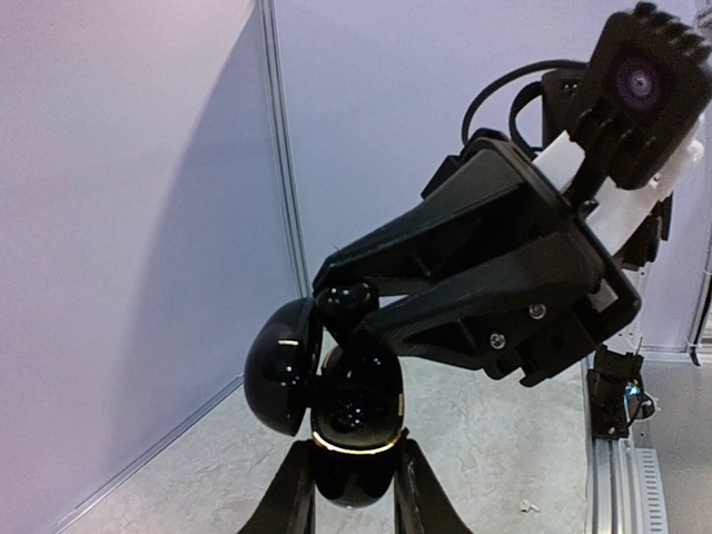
### What's the depth to the spot at [274, 191] (cm)? Return JSON.
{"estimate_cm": 95.0}

### How far is the spot at [467, 496] away from the spot at [226, 520] (cm)? Return JSON.
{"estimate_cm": 35.5}

### Checking: how far is the spot at [547, 451] from the spot at [338, 180] (cm)? Return JSON.
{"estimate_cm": 74.1}

### Is the gap between the camera and the spot at [547, 451] smaller than 25 cm? Return JSON.
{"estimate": false}

### From where the camera is, is the spot at [338, 180] the more distant one compared to the spot at [467, 496]? Return JSON.
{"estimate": true}

### which of the spot at [243, 333] and the spot at [226, 520] does the camera see from farther away
Return JSON.
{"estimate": "spot at [243, 333]"}

